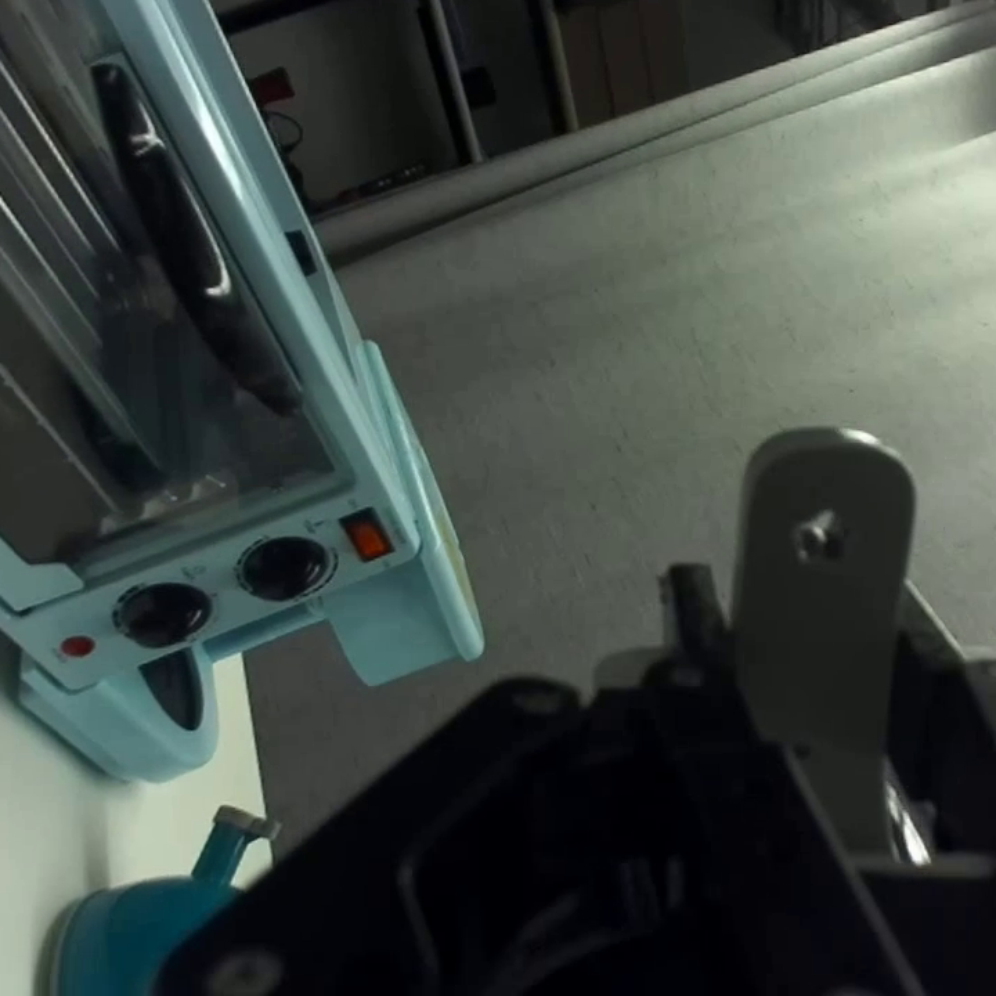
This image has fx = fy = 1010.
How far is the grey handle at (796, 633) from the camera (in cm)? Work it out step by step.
Real span ~ 2.3 cm
Edges: (729, 629), (896, 641)
Span in pixels = sqrt((896 - 729)**2 + (641 - 629)**2) = 167 px
Depth = focal length * real span / span in pixels = 1010 * 2.3 / 167 = 13.9 cm
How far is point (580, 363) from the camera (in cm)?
154.9
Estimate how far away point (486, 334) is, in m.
1.64
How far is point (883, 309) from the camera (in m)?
1.48
